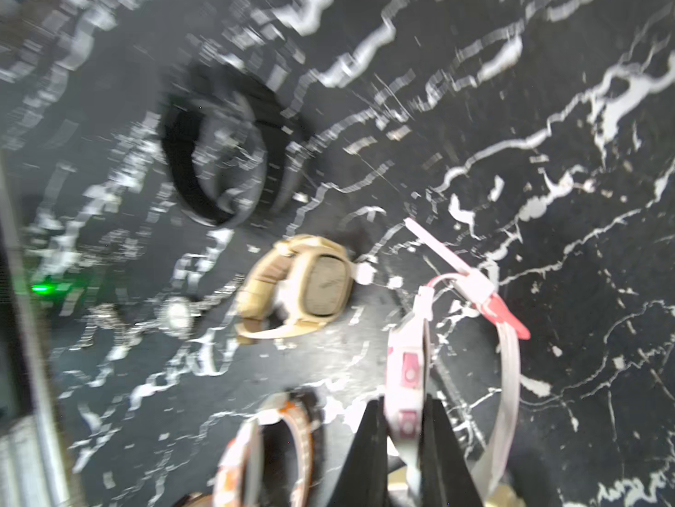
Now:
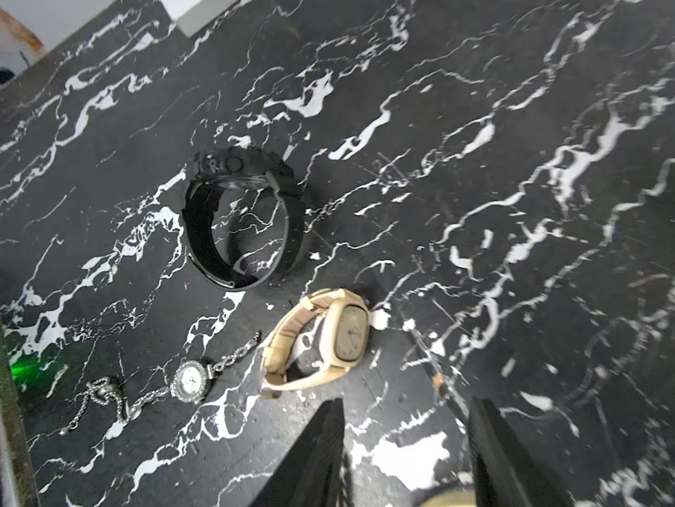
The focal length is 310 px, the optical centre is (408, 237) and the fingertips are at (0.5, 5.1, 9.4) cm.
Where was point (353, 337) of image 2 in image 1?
[329, 290]
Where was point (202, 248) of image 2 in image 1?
[184, 182]
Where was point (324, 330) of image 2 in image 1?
[292, 281]
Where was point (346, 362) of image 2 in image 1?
[319, 317]
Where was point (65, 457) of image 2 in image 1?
[79, 371]
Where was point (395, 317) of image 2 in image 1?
[381, 273]
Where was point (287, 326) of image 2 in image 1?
[264, 271]
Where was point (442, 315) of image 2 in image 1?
[433, 275]
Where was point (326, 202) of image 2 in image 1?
[312, 135]
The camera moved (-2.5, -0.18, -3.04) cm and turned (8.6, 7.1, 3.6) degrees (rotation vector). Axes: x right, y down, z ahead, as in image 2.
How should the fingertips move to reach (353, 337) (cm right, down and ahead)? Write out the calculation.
Match in image 1: (329, 290)
Lens distortion: small
Without the rotation = (329, 290) rotated by (-8.6, -7.1, -3.6) degrees = (288, 349)
Shift in x = 288 − 353 = -65 px
Pixels from centre = 288 − 408 = -120 px
Depth = (focal length × move right − pixels from centre × move ahead) / shift = (310 × (-2.5) − (-120) × (-3.04)) / (-65) = (-775 − 364.8) / (-65) = -1139.8 / (-65) = 17.5 cm
Right of the camera ≈ -3.1 cm
Down from the camera ≈ 5.3 cm
From the fingertips = (right, down, depth) − fingertips = (-3.1, 5.3, 17.5) − (0.5, 5.1, 9.4) = (-3.6, 0.2, 8.1) cm
If I closed now, would that point be between the fingertips? no
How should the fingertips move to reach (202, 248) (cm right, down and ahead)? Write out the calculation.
Match in image 1: (184, 182)
Lens distortion: small
Without the rotation = (184, 182) rotated by (-8.6, -7.1, -3.6) degrees = (121, 243)
Shift in x = 121 − 202 = -81 px
Pixels from centre = 121 − 408 = -287 px
Depth = (focal length × move right − pixels from centre × move ahead) / shift = (310 × (-2.5) − (-287) × (-3.04)) / (-81) = (-775 − 872.48) / (-81) = -1647.48 / (-81) = 20.3 cm
Right of the camera = (x − centre x) × depth / focal length = (202 − 408) × 20.3 / 310 = -13.5 cm
Down from the camera = (y − centre y) × depth / focal length = (248 − 237) × 20.3 / 310 = 0.7 cm
From the fingertips = (right, down, depth) − fingertips = (-13.5, 0.7, 20.3) − (0.5, 5.1, 9.4) = (-14.0, -4.4, 10.9) cm
If I closed now, would that point be between the fingertips? no
